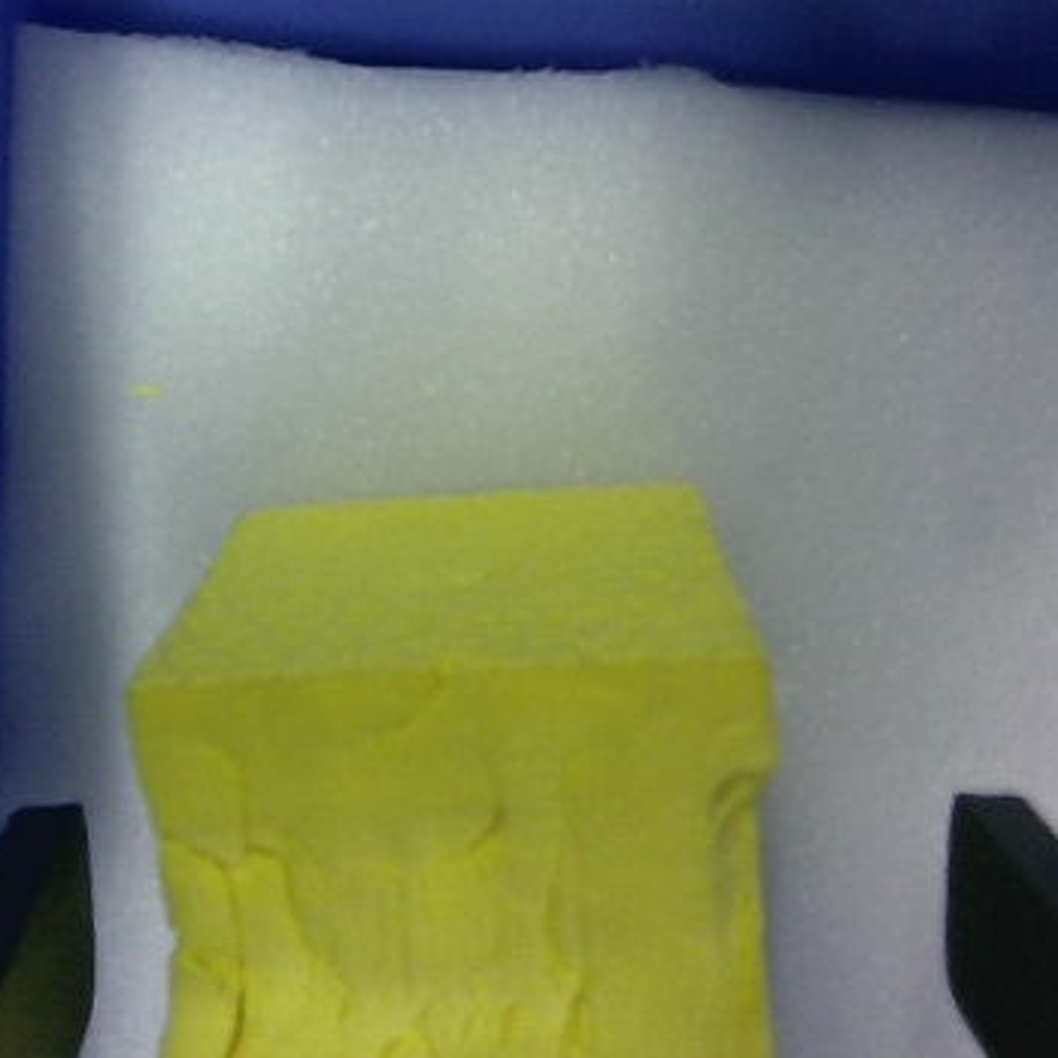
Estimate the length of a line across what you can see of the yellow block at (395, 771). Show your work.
Physical span ≈ 5.9 cm
Endpoints: (137, 771), (774, 771)
Apparent span = 774 − 137 = 637 px
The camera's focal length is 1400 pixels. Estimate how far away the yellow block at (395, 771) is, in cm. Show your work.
Distance = focal length × physical span ÷ apparent span = 1400 × 5.9 ÷ 637 = 13.0 cm
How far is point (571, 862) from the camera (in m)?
0.13
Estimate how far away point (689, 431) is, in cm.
18.0
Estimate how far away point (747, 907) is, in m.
0.13
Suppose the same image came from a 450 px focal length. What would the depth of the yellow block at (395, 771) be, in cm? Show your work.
Distance = focal length × physical span ÷ apparent span = 450 × 5.9 ÷ 637 = 4.2 cm
